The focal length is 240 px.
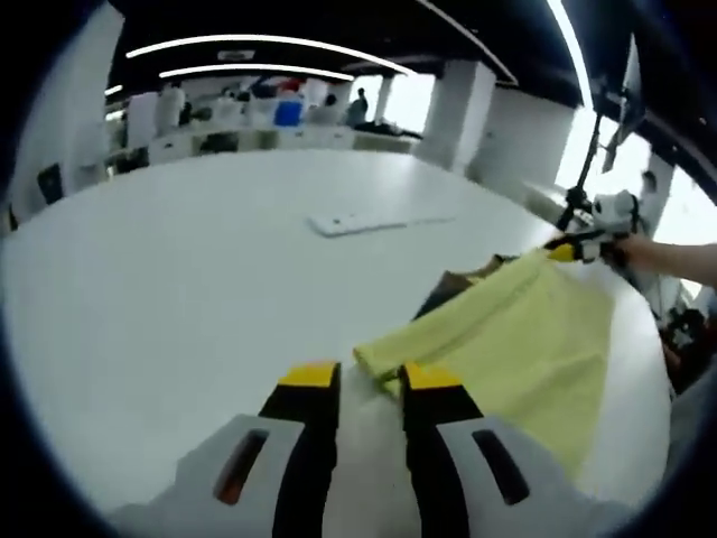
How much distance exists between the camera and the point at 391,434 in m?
0.106

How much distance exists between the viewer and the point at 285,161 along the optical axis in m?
0.558

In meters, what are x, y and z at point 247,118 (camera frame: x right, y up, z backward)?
(-1.071, 1.284, -1.624)

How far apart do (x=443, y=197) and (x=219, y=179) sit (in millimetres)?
485

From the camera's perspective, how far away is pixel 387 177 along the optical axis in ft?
1.847

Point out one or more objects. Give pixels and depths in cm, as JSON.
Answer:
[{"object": "thin flat white strip", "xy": [362, 221], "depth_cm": 31.6}, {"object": "white worktop", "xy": [168, 269], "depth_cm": 17.1}, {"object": "yellow garment", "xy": [515, 342], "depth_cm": 16.4}]

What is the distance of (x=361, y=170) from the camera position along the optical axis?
1.887ft

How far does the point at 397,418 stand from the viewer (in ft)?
0.377

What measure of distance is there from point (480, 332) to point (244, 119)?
229.0 centimetres

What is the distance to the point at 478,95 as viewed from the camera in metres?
3.104

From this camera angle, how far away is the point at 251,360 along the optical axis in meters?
0.128

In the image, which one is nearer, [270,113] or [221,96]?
[270,113]

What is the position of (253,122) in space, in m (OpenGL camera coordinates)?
(-1.020, 1.254, -1.679)

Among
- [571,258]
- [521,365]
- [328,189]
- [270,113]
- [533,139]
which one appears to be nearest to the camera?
[521,365]

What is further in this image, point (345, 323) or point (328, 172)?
point (328, 172)

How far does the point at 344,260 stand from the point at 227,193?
0.852 feet

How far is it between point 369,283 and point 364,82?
645.5 cm

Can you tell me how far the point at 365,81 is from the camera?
4739 mm
